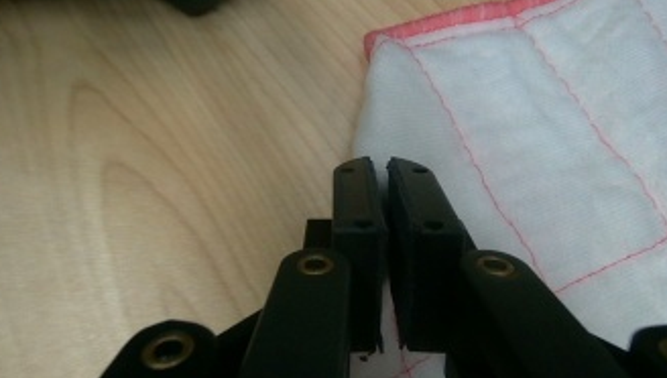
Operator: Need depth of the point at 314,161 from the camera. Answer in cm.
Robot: About 12.6cm
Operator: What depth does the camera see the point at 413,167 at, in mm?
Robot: About 99mm
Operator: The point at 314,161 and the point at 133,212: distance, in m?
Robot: About 0.050m
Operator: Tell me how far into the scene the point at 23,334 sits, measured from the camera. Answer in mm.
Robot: About 102mm
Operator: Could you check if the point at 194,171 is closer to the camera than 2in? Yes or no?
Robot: No
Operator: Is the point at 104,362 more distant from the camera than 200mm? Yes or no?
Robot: No
